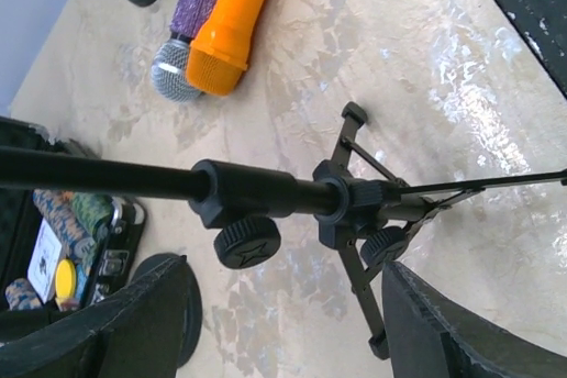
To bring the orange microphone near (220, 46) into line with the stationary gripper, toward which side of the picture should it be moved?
right
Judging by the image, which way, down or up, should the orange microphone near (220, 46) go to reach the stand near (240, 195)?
down
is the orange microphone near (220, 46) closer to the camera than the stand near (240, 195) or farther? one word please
farther
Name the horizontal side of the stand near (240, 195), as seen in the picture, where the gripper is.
right
